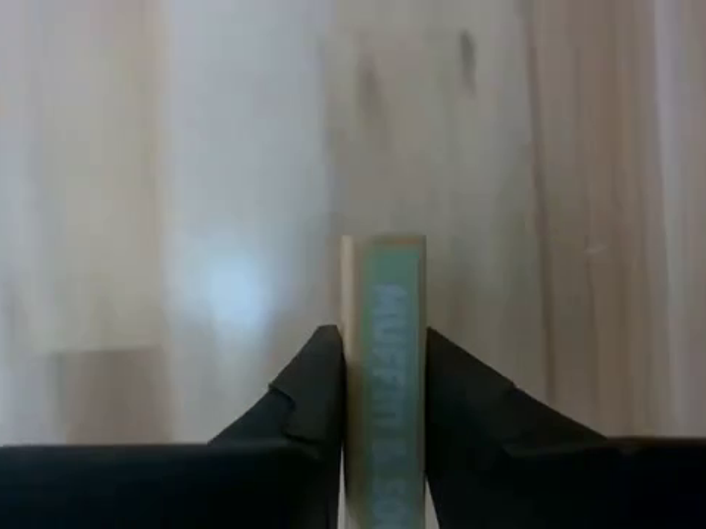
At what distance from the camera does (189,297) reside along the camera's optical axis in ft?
0.41

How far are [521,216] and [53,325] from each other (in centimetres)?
12.7

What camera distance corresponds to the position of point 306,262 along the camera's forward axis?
0.12 metres

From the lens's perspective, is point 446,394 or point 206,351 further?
point 206,351

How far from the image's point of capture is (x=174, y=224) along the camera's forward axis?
12.4 cm

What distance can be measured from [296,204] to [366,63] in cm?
4.2

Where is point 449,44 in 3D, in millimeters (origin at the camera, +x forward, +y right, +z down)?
(129, 26, -59)

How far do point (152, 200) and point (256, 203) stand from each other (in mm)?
28

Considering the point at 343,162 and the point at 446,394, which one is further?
the point at 343,162

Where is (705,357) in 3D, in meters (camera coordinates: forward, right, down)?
(0.131, 0.094, 0.025)

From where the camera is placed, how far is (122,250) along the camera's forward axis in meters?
0.12

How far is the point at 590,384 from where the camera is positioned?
0.423 ft

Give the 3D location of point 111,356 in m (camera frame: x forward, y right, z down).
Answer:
(0.122, -0.064, 0.024)

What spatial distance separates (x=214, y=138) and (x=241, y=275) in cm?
3.7

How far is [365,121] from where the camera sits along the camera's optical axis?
0.13 meters

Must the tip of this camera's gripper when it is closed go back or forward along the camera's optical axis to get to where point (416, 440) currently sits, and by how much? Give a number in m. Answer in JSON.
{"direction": "back", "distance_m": 0.029}

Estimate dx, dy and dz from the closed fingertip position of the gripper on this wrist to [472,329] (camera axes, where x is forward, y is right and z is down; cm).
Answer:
(1.8, 2.7, -0.3)

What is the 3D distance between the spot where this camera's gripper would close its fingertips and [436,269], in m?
0.03

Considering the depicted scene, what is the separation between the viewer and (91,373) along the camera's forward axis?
12.1 cm

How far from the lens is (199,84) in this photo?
0.410ft

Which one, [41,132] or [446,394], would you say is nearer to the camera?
[446,394]

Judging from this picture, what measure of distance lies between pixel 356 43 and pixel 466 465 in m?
0.11

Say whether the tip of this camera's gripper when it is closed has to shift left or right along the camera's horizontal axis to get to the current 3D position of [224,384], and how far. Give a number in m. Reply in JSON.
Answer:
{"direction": "left", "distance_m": 0.039}

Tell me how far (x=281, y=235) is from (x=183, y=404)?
2.03 inches

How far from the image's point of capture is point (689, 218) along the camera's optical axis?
13.2 cm
